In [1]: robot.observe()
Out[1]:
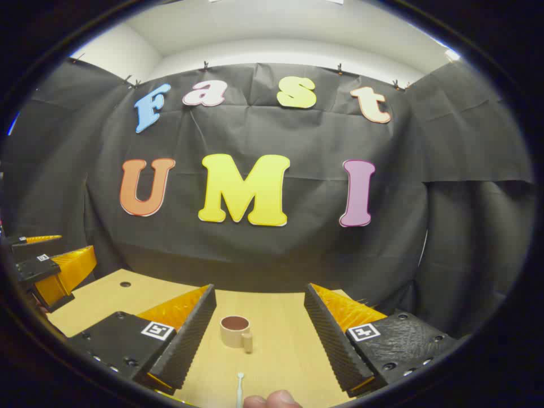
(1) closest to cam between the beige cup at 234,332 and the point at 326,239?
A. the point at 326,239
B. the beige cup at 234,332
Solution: B
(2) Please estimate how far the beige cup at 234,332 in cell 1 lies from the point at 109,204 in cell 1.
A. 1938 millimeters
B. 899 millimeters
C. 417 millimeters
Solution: B
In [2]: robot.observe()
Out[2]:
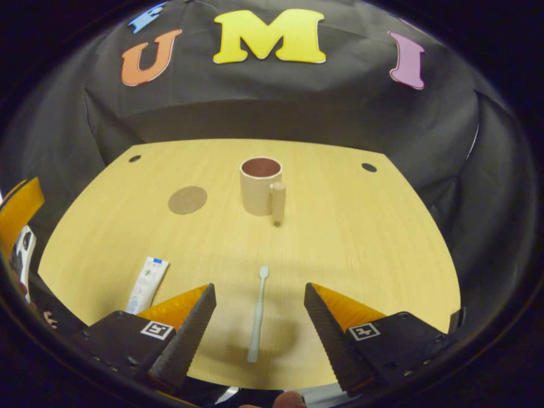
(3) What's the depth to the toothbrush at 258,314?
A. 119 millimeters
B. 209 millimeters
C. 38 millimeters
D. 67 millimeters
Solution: B
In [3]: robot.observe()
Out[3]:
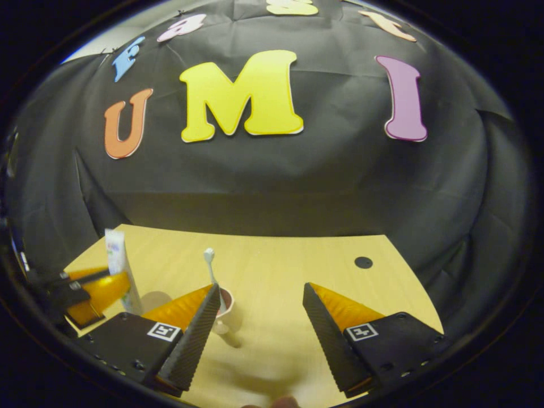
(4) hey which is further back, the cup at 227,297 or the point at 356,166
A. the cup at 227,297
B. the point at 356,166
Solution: B
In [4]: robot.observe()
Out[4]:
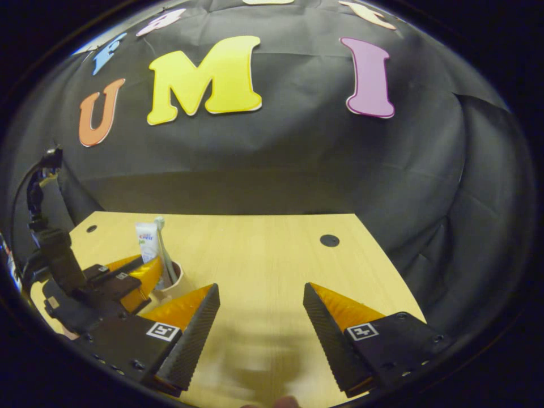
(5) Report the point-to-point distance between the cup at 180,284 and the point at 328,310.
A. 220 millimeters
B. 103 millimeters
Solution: A
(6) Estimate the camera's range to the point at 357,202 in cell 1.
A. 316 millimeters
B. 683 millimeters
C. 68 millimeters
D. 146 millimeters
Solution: B
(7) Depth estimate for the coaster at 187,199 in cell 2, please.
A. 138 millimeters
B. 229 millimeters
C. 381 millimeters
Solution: C
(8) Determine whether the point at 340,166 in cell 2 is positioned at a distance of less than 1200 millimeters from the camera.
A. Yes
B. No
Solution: A
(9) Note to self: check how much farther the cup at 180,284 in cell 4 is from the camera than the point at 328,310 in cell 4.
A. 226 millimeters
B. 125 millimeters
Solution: B
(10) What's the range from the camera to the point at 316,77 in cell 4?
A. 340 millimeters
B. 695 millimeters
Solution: A
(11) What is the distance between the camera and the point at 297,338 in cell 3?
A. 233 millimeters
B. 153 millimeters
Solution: A
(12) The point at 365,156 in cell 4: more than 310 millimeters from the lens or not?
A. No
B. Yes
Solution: B
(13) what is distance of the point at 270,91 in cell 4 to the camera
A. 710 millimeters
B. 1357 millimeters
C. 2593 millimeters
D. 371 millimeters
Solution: D
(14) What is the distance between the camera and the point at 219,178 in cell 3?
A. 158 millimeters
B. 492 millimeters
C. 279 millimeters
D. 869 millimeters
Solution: B
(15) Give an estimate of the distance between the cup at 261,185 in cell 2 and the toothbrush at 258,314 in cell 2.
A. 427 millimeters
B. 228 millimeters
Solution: B
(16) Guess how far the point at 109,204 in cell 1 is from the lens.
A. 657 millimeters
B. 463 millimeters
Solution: A
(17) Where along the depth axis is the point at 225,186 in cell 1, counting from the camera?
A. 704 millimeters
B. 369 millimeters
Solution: A
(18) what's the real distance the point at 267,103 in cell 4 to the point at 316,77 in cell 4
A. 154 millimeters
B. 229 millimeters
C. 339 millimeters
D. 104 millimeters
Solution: A
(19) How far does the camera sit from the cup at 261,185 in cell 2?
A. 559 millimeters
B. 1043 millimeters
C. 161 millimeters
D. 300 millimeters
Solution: D
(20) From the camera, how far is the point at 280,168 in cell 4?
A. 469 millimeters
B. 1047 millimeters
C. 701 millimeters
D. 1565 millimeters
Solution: A
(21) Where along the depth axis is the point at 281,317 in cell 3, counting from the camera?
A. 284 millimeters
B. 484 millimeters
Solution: A
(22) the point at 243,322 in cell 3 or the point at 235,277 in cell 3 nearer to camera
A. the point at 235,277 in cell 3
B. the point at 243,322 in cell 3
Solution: B
